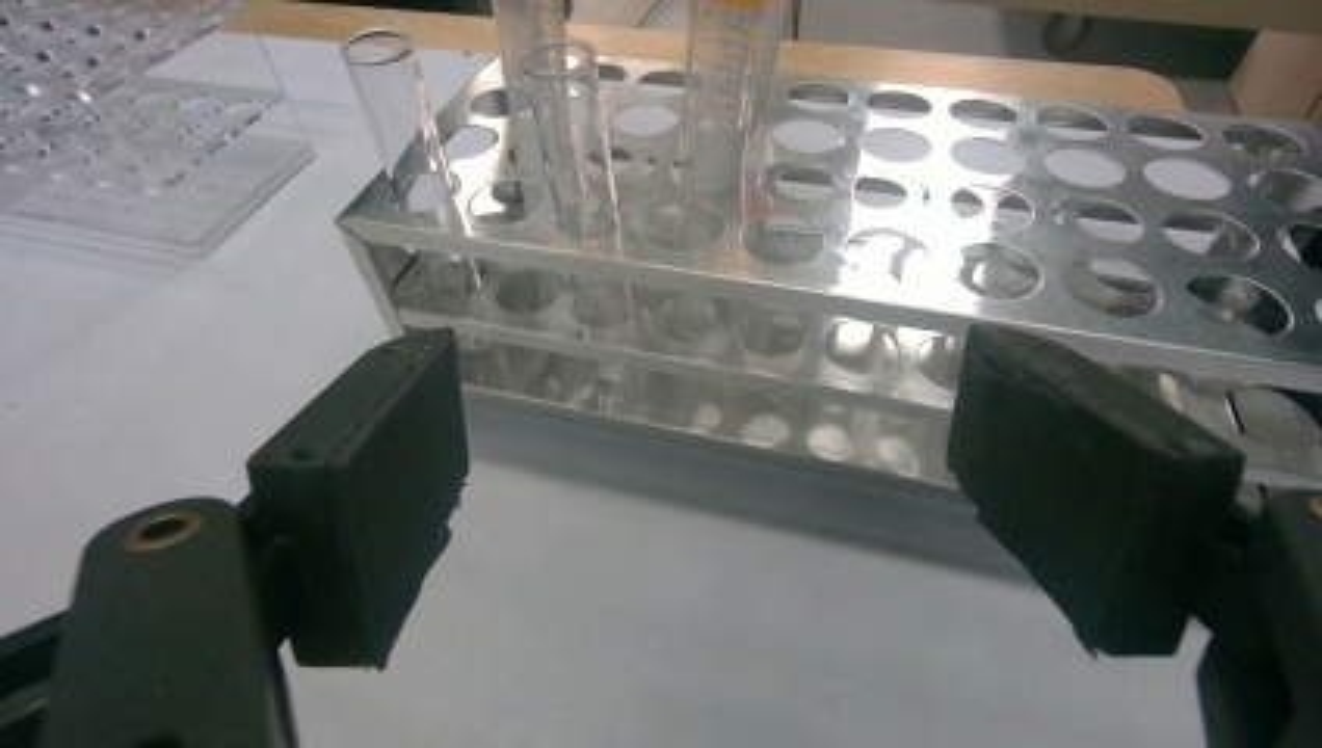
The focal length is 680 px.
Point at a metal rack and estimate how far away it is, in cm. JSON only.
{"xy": [1108, 225], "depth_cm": 15.7}
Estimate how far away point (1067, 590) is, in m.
0.079
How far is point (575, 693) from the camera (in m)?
0.163
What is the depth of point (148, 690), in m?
0.048
